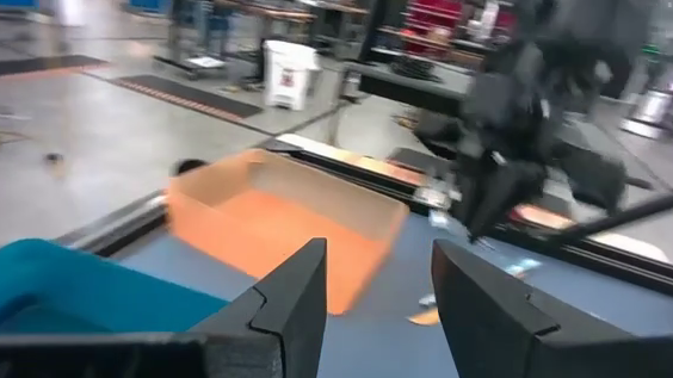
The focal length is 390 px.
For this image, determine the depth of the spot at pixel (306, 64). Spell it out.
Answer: twelve feet
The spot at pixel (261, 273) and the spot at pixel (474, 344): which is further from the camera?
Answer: the spot at pixel (261, 273)
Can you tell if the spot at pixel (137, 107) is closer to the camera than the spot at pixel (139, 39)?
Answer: yes
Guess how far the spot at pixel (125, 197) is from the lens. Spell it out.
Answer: seven feet
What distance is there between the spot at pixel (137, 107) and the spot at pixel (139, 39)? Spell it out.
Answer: nine feet
